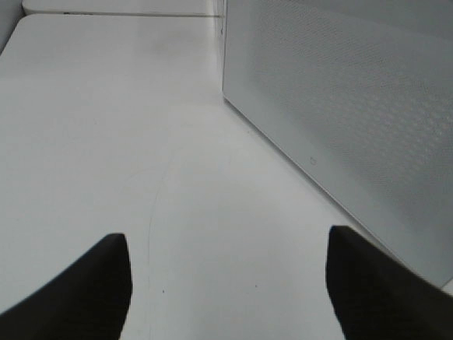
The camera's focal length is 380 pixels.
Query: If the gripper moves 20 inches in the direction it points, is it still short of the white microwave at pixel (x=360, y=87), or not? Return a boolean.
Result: false
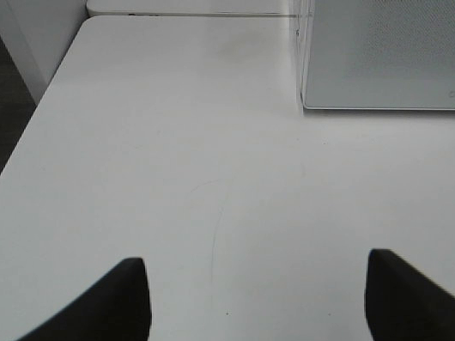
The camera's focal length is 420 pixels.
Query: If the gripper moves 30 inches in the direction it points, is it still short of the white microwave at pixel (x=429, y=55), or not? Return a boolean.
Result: false
